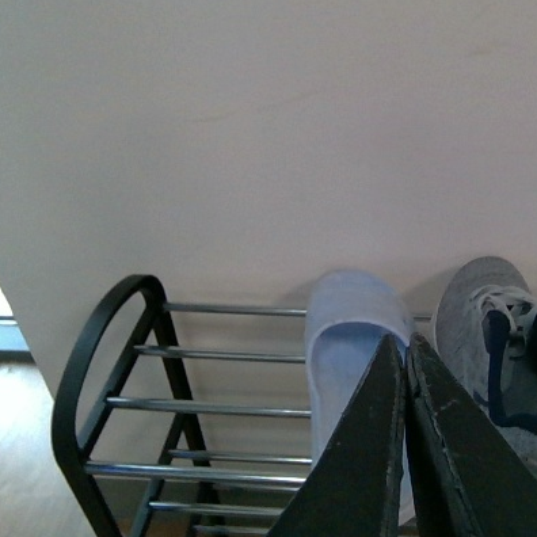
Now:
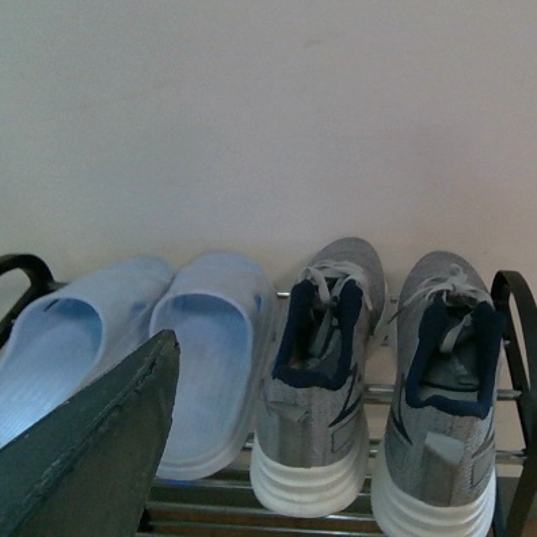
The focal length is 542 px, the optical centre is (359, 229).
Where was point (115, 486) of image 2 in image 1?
on the gripper
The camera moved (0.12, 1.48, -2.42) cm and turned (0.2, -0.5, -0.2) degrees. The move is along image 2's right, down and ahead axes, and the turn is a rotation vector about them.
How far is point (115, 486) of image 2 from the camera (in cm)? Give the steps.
In image 1: it moves with the camera, so can't triangulate
Depth ≈ 7.9 cm
